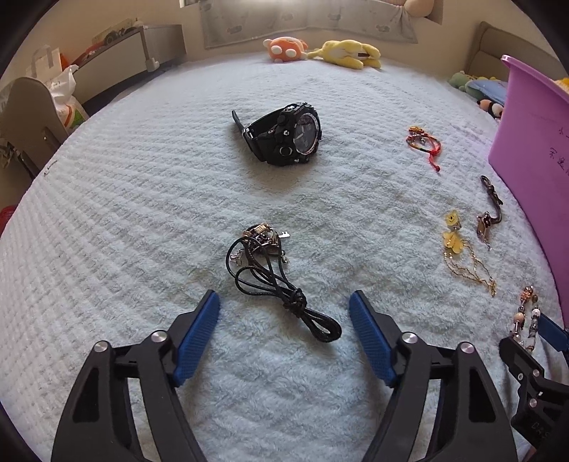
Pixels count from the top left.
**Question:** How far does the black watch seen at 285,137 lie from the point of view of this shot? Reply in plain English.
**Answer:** It's 16.2 centimeters away.

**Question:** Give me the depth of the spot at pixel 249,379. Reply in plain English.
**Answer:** That's 8.8 centimeters.

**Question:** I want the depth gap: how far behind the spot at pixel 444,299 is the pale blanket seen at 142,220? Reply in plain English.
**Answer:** The pale blanket seen at 142,220 sits 4.4 centimeters further back.

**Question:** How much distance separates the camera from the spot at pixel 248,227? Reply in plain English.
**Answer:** Looks like 14.2 centimeters.

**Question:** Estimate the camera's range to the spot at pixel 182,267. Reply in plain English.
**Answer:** Roughly 12.5 centimeters from the viewpoint.

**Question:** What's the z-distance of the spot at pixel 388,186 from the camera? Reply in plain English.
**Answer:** Estimated at 16.3 centimeters.

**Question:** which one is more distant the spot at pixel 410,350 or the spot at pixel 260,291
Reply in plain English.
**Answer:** The spot at pixel 260,291.

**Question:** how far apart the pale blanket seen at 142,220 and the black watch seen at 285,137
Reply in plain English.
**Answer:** It comes to 13.4 centimeters.

